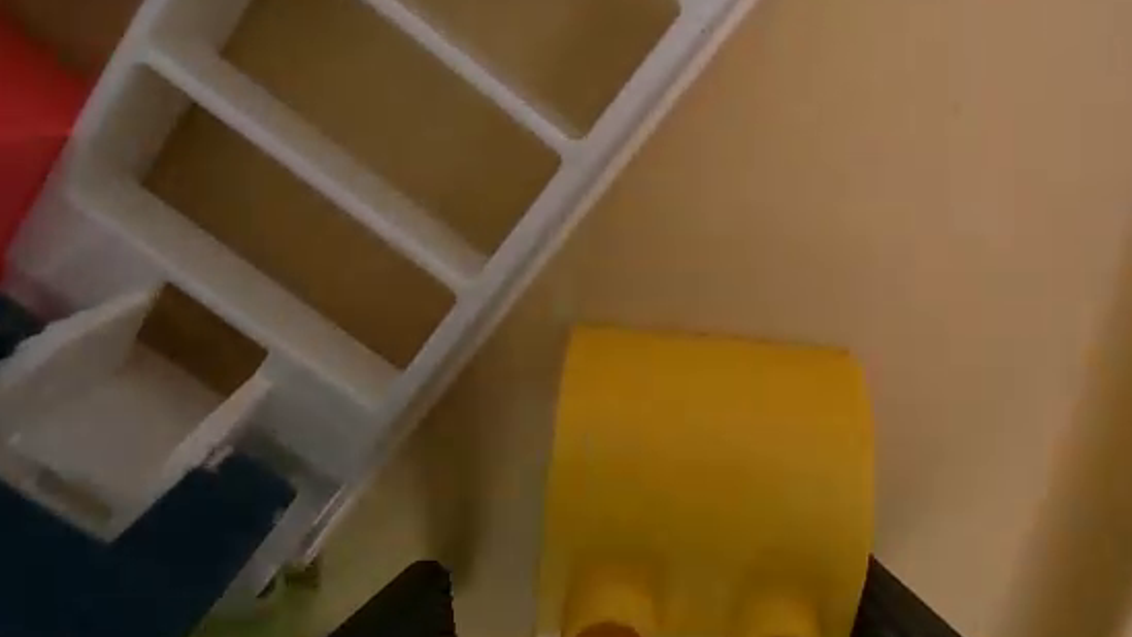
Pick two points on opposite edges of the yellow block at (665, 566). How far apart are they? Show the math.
Real size ≈ 3.1 cm
Endpoints: (540, 558), (864, 579)
Apparent size = √((864 - 540)² + (579 - 558)²) = 325 px
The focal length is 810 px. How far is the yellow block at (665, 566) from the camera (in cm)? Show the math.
Distance from the camera = focal length × real size / apparent size = 810 × 3.1 / 325 = 7.7 cm
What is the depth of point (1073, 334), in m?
0.088
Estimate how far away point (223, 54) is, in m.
0.081
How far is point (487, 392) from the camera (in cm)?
9.4
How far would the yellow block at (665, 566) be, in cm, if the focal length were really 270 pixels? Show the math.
Distance from the camera = focal length × real size / apparent size = 270 × 3.1 / 325 = 2.6 cm
